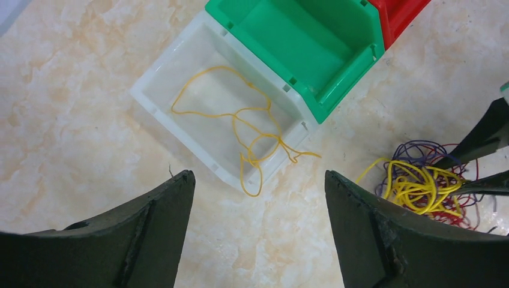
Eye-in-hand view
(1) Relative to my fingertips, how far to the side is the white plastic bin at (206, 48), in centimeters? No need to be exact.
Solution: Approximately 7 cm to the left.
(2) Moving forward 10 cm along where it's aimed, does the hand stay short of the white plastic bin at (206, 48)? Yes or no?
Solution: Yes.
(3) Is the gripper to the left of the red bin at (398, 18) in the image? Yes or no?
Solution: Yes.
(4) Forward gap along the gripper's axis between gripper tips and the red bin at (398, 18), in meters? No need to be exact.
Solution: About 0.23 m along the axis.
